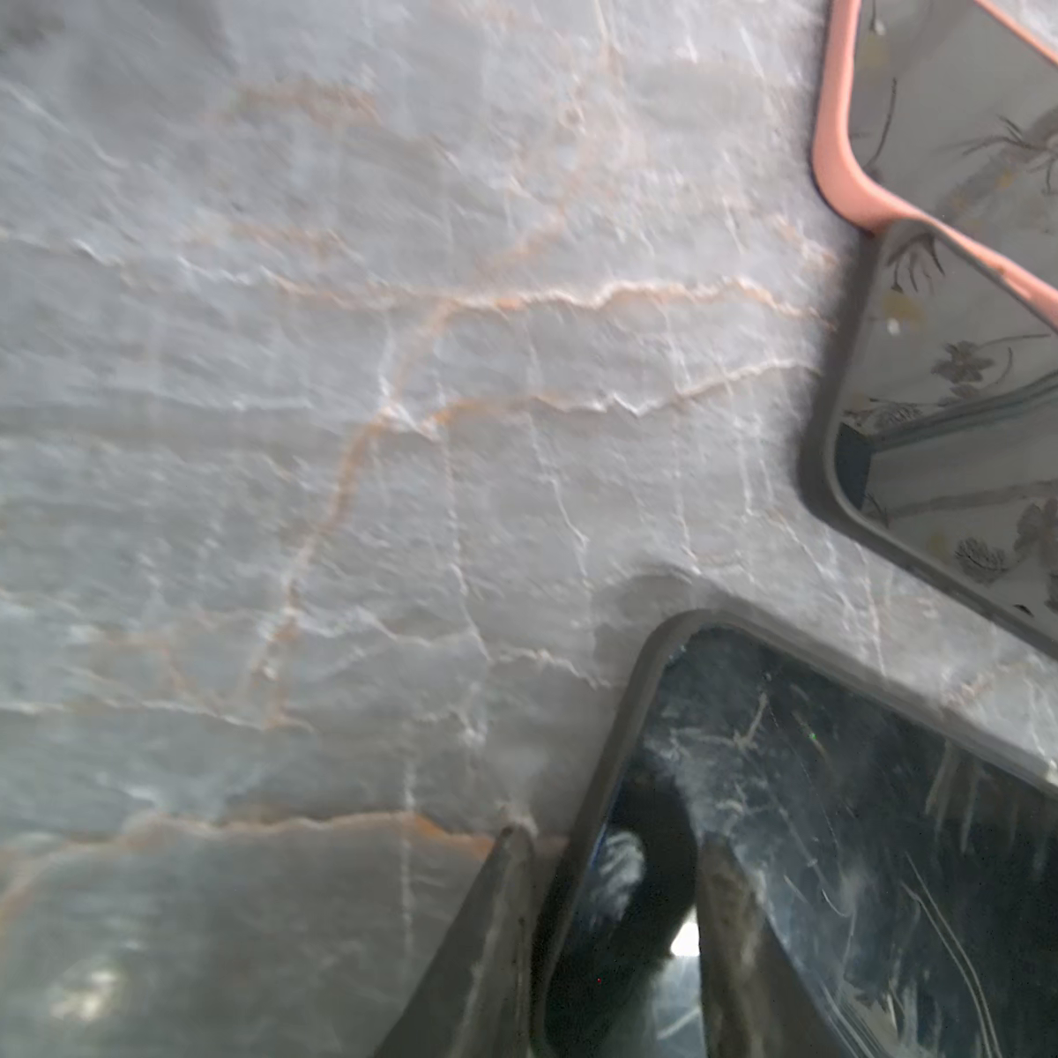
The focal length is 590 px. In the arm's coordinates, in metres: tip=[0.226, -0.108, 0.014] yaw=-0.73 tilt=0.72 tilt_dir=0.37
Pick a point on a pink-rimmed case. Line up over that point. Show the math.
Pink-rimmed case: pixel (860, 200)
Where the gripper would land: (607, 857)
Error right in the image ≈ 0.062 m
Error up in the image ≈ 0.128 m
Image right, in the arm's axes = (cos(yaw), sin(yaw)) = (cos(-0.73), sin(-0.73)) = (0.745, -0.667)
Image up, in the arm's axes = (-sin(yaw), cos(yaw)) = (0.667, 0.745)
Move = error right × image right + error up × image up = 0.062 × (0.745, -0.667) + 0.128 × (0.667, 0.745) = (0.132, 0.054) m
Goal = tip + move = (0.226, -0.108) + (0.132, 0.054) = (0.358, -0.054) m
Length of the move = √(0.132² + 0.054²) = 0.143 m
Lined up before the move (within 0.02 m)? 0.143 ≥ 0.02, so no
